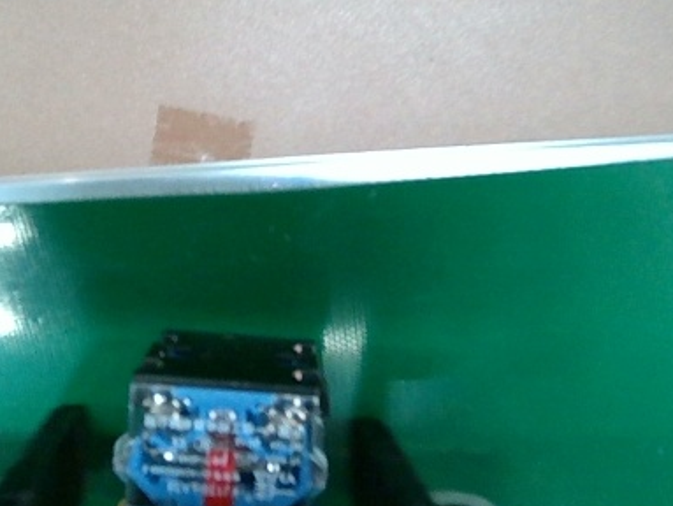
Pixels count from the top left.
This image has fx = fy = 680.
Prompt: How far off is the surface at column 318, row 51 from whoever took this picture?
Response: about 0.192 m

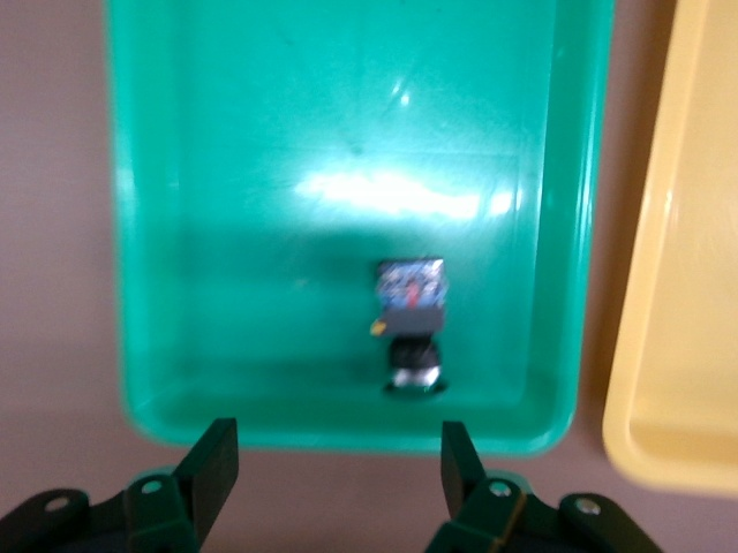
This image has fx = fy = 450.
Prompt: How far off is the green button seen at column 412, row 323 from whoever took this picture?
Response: about 0.235 m

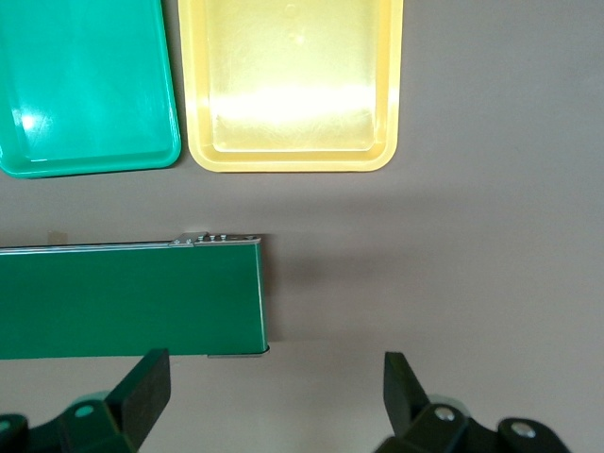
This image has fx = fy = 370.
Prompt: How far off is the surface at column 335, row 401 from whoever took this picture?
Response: about 0.573 m

